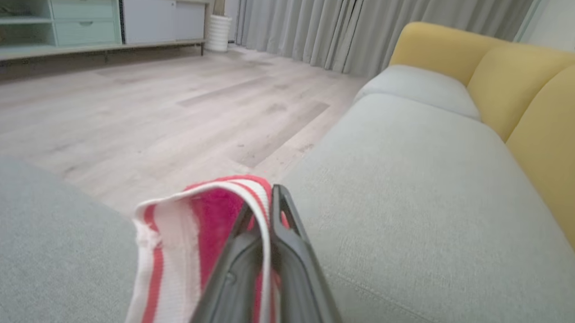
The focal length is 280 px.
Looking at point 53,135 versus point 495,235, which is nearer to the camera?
point 495,235

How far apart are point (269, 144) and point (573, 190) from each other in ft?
3.456

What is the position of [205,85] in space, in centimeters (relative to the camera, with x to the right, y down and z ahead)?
(-59.5, -55.7, 200.2)

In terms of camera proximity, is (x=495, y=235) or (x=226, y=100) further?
(x=226, y=100)

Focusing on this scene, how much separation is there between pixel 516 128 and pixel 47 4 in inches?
93.43

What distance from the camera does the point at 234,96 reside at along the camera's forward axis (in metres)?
1.897

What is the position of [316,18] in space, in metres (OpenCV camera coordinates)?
(0.319, -1.615, 3.226)

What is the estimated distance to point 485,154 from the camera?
32.56 inches

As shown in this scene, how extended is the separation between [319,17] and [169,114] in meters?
2.430

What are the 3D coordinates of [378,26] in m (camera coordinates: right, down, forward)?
(0.954, -1.421, 3.045)

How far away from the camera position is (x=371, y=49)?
314.6 centimetres

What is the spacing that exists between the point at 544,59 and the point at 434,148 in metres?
0.839

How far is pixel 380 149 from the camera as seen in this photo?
0.674 m

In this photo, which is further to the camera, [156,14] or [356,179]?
[156,14]

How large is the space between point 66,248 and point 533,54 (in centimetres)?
176.9

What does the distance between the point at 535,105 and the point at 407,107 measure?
1.470ft

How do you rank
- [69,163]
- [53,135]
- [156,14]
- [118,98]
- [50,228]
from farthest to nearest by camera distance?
[156,14], [118,98], [53,135], [69,163], [50,228]

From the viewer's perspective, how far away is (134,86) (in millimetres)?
1714

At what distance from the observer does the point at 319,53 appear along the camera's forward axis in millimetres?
3356

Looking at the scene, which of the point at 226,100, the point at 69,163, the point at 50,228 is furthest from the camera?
the point at 226,100

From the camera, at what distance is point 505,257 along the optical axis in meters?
0.434

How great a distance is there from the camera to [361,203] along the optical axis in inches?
18.70

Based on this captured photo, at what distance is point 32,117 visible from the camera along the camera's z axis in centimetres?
116.7
